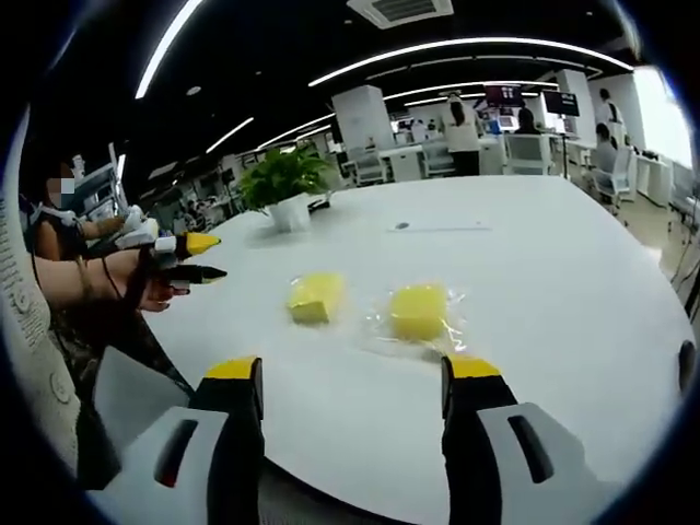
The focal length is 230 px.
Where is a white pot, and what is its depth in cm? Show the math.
Pixel: (290, 216)
Endpoints: (274, 222), (307, 210)
Span in the image = sqrt((307 - 274)^2 + (222 - 210)^2) = 35 px
Physical span: about 13.9 cm
Distance = focal length * physical span / span in the image = 230 * 13.9 / 35 = 91.3 cm
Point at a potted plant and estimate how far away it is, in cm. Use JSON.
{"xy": [273, 186], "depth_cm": 74.3}
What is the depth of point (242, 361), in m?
0.092
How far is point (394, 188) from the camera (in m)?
1.058
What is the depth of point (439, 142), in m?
2.733
